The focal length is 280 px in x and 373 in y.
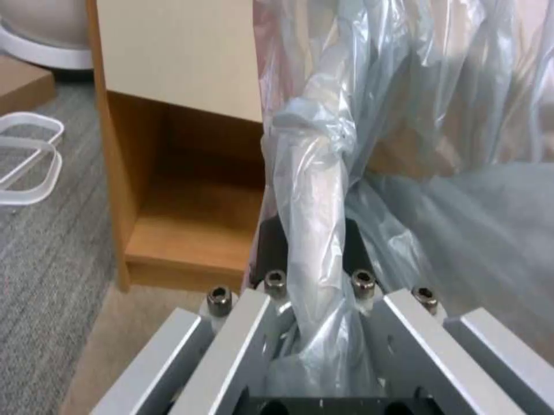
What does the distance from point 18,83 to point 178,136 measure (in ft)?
1.519

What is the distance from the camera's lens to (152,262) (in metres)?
0.460

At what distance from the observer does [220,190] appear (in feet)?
1.988

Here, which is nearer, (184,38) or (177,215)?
(184,38)

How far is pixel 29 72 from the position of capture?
0.786 meters

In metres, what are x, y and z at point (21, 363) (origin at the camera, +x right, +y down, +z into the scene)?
(-0.351, 0.160, 0.385)

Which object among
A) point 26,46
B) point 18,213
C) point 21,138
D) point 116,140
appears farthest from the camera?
point 26,46

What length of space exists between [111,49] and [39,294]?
1.117 feet

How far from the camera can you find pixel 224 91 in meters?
0.334

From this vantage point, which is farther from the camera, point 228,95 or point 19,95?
point 19,95

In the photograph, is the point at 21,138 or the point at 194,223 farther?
the point at 21,138

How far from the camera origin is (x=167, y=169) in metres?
0.610

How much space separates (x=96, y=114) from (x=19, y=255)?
0.434m

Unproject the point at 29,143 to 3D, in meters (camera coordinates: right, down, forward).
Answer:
(-0.574, -0.113, 0.647)

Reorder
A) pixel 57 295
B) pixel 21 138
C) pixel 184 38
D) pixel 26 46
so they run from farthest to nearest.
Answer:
pixel 26 46
pixel 21 138
pixel 57 295
pixel 184 38

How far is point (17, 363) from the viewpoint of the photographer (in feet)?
1.260

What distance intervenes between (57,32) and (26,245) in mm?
549

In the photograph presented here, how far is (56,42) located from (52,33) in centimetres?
2.0

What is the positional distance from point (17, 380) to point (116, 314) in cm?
12.6

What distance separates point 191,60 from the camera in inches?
12.38

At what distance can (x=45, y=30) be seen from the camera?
78.9 centimetres

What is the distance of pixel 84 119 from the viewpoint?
31.25 inches

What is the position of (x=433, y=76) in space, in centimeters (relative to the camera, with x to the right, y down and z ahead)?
(8.4, -5.4, 15.1)
